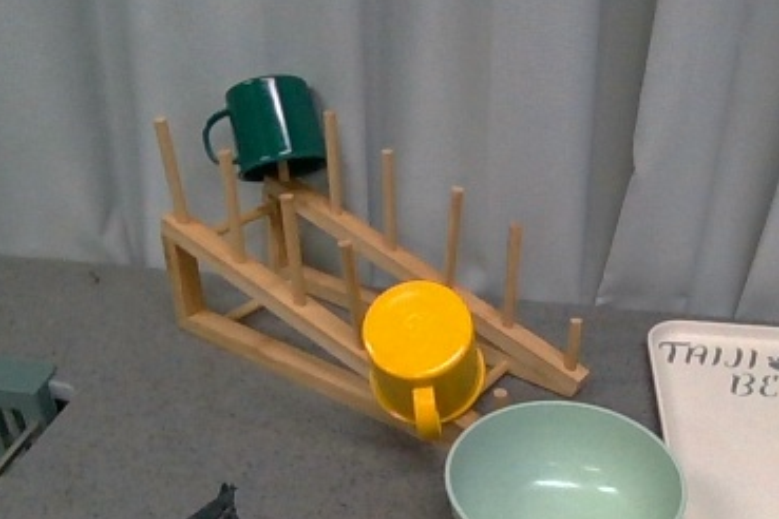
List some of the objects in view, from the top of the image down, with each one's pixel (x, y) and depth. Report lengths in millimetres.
1. dark green mug: [273, 119], 662 mm
2. wooden mug rack: [256, 247], 711 mm
3. yellow mug: [419, 336], 508 mm

